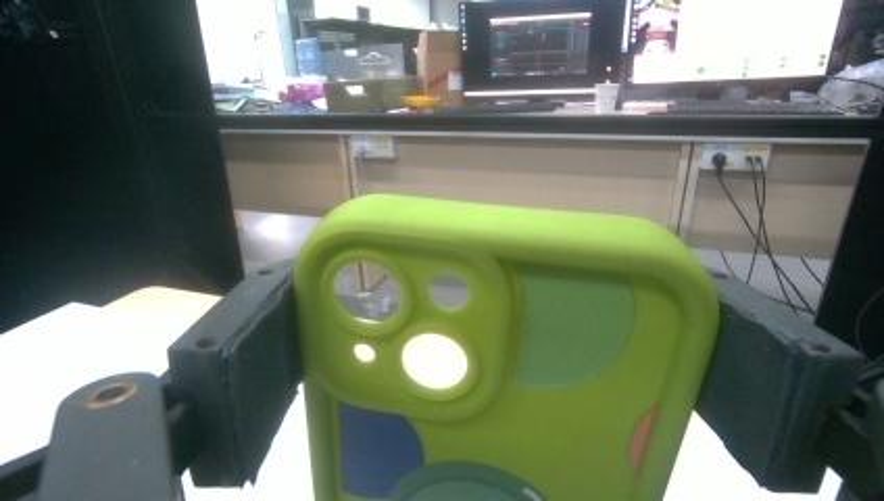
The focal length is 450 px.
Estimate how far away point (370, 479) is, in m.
0.10
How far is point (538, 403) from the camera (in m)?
0.09
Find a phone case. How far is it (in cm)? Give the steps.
Pixel: (507, 326)
Edge pixels: (303, 347), (711, 347)
Apparent size = 711 - 303 = 408 px
Physical size ~ 7.6 cm
Distance from the camera = focal length * physical size / apparent size = 450 * 7.6 / 408 = 8.4 cm
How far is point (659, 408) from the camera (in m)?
0.08
